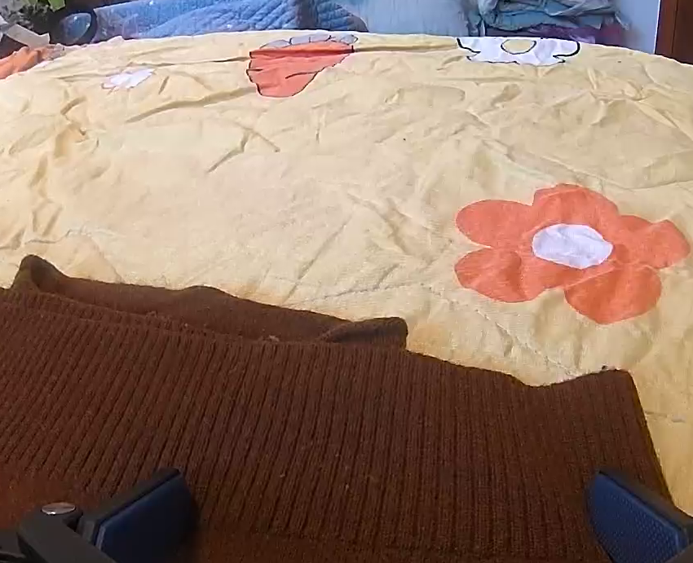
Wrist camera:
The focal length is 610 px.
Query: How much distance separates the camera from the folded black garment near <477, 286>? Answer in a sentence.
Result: I can't see the folded black garment here.
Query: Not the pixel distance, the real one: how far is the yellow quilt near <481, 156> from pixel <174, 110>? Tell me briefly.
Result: About 22.8 centimeters, straight-line.
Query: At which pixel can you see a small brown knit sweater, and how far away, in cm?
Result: <236, 416>, 16.0 centimeters
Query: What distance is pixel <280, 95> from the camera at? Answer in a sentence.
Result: That's 41.3 centimeters.
